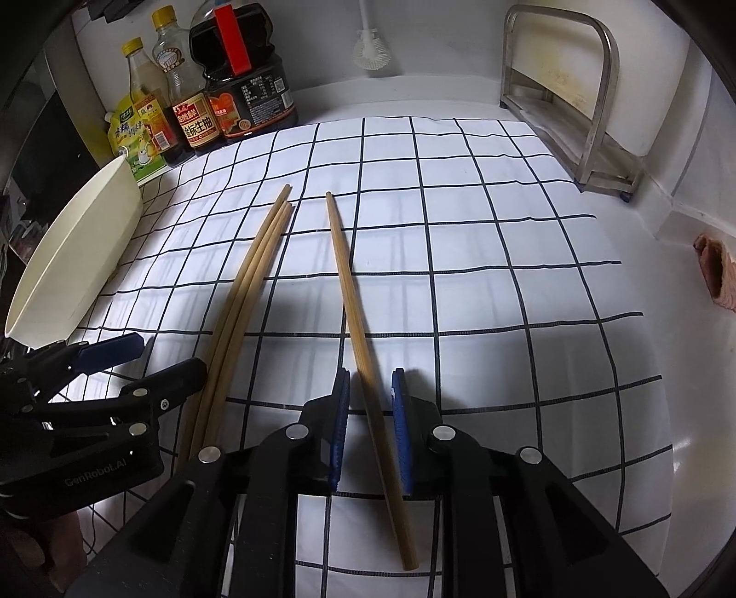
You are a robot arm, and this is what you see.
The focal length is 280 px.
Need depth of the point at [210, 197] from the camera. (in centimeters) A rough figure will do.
I'd estimate 23 cm.
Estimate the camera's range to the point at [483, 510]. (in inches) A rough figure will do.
The point at [483, 510] sits about 2 in away.
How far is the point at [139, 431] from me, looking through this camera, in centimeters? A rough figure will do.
7 cm.
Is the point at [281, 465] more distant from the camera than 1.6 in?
yes
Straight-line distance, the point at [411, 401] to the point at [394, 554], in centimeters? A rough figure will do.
Straight line: 7 cm.
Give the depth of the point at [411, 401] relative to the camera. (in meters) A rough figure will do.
Around 0.10 m.
